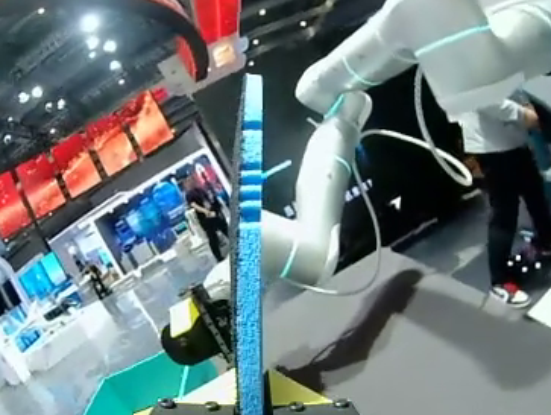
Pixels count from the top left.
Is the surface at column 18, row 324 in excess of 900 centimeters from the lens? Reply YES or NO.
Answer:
NO
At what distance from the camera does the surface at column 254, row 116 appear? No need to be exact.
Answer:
Roughly 4 inches
